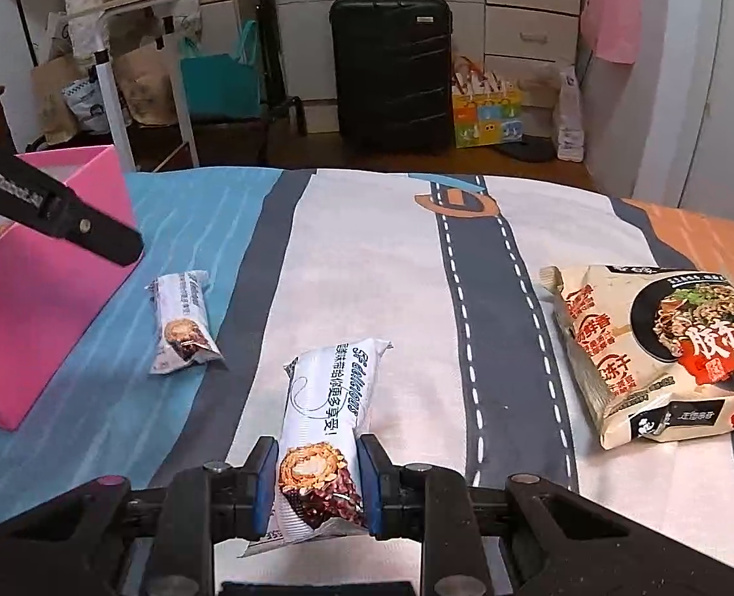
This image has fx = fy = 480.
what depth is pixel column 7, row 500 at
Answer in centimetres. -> 20.4
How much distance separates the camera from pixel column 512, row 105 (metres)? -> 1.575
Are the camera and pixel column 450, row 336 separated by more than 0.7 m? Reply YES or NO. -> NO
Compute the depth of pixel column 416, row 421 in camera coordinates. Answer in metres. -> 0.250
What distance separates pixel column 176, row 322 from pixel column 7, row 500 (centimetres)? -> 15.6
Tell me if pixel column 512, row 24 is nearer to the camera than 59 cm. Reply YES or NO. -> NO
